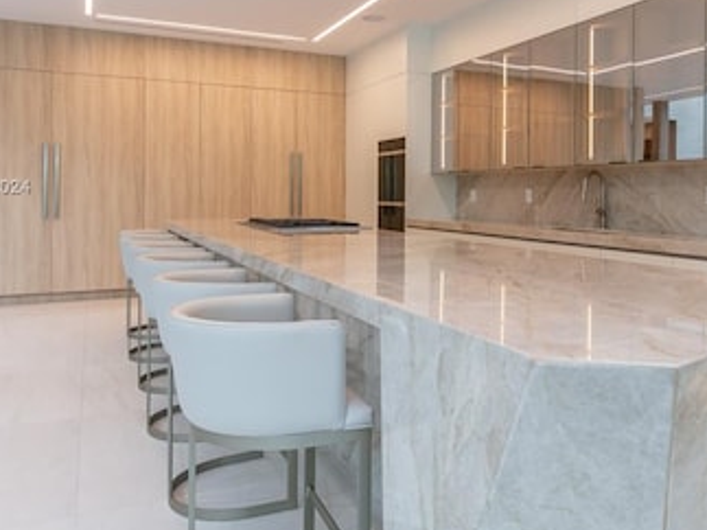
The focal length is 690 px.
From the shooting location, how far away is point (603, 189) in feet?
15.2

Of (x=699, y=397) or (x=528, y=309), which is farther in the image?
(x=528, y=309)

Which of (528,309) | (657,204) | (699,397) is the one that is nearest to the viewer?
(699,397)

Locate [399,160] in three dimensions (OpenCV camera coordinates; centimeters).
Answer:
(46, -102, 663)

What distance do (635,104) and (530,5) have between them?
4.89 feet

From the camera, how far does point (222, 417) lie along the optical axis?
5.53 ft

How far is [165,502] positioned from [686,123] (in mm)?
3017

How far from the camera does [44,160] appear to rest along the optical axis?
698 centimetres

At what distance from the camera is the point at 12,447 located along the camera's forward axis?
325 centimetres

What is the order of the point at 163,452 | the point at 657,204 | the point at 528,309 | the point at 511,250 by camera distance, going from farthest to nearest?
the point at 657,204 → the point at 163,452 → the point at 511,250 → the point at 528,309

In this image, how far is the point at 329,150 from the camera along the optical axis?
7955 millimetres

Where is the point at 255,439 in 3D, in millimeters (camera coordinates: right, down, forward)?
(-214, 390, 1690)

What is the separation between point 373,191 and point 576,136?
310cm

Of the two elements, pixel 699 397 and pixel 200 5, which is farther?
pixel 200 5

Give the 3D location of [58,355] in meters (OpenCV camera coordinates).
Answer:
(-1.90, 0.56, 4.96)

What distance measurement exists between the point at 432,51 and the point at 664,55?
309 centimetres

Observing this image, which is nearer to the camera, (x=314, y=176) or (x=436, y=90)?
(x=436, y=90)

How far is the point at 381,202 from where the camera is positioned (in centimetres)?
704

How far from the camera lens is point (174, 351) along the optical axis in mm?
1799

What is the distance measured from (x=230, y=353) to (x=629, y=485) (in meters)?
0.91

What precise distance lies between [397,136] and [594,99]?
8.73 feet

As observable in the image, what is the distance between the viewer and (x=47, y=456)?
10.3ft

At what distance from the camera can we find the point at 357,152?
7639 mm
